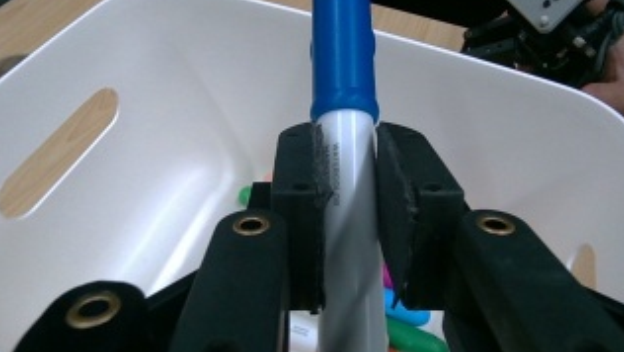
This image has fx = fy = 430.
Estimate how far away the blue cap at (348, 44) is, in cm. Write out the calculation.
True span ≈ 1.6 cm
Edge pixels: (312, 44), (373, 45)
Span in pixels = √((373 - 312)² + (45 - 44)²) = 61 px
Distance = focal length × true span / span in pixels = 430 × 1.6 / 61 = 11.3 cm
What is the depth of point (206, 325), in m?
0.054
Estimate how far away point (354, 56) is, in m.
0.110
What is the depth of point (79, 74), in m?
0.206
